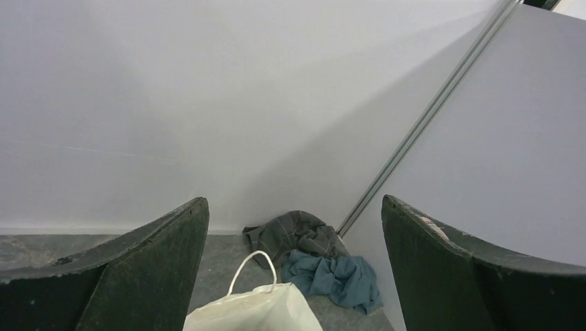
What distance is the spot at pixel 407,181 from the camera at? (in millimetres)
Around 1008 mm.
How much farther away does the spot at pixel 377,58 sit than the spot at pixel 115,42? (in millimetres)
It's 242 mm farther away.
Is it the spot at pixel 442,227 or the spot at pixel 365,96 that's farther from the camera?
The spot at pixel 365,96 is more distant.
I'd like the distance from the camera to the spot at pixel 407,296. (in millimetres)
Around 115 mm.
